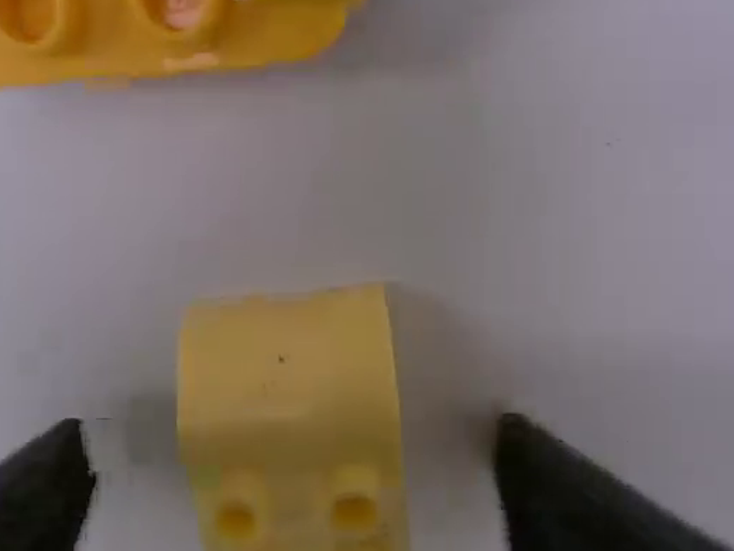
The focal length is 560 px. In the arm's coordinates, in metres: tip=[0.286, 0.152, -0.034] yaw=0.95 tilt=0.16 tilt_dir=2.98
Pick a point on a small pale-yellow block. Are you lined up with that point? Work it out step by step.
Small pale-yellow block: at (291, 387)
Spot straight below the gripper: (293, 448)
Error right in the image ≈ 0.001 m
Error up in the image ≈ 0.022 m
Image right, in the arm's axes = (cos(yaw), sin(yaw)) = (cos(0.95), sin(0.95)) = (0.582, 0.813)
Image up, in the arm's axes = (-sin(yaw), cos(yaw)) = (-0.813, 0.582)
Move = error right × image right + error up × image up = 0.001 × (0.582, 0.813) + 0.022 × (-0.813, 0.582) = (-0.017, 0.014) m
New position = tip + move = (0.286, 0.152) + (-0.017, 0.014) = (0.269, 0.166) m
Length of the move = √((-0.017)² + 0.014²) = 0.022 m
Lined up (within 0.02 m)? 0.022 ≥ 0.02, so no
